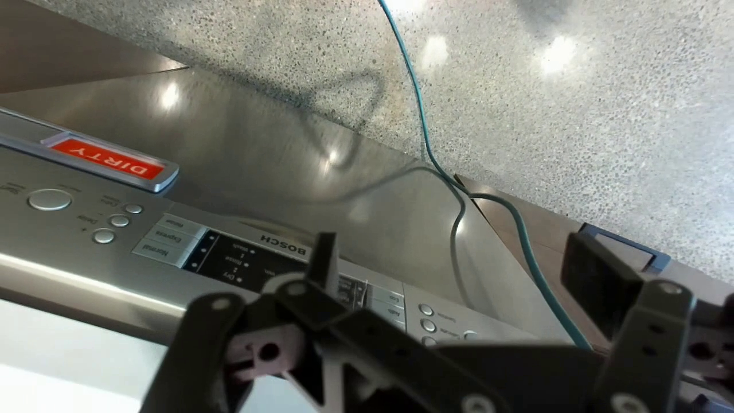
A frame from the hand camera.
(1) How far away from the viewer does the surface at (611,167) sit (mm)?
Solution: Its depth is about 1056 millimetres.
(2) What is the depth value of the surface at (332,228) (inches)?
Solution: The camera is 16.6 inches from the surface at (332,228).
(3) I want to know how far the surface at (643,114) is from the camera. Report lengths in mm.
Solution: Looks like 1007 millimetres.
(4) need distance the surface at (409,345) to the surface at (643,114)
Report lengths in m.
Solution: It comes to 1.152 metres.
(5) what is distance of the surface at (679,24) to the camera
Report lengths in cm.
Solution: 93.2 centimetres.
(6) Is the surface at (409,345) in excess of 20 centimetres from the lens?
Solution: No
